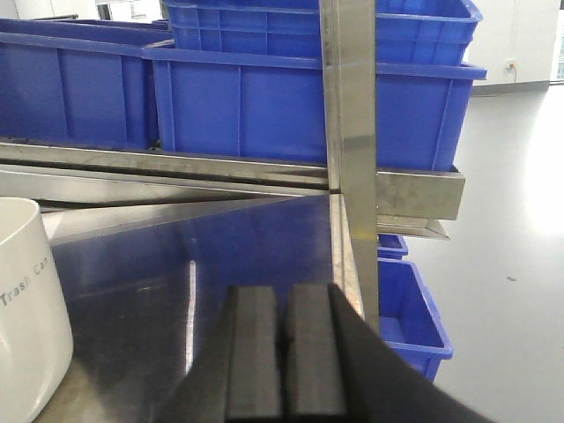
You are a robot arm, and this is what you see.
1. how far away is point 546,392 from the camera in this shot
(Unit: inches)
About 50.0 inches from the camera.
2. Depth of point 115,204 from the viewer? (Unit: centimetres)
About 63.8 centimetres from the camera.
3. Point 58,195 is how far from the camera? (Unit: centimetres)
Point 58,195 sits about 63.9 centimetres away.
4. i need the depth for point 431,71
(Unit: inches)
22.3 inches, roughly.
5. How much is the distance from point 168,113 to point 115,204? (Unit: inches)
I'd say 6.1 inches.
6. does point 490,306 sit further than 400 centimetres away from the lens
Nope
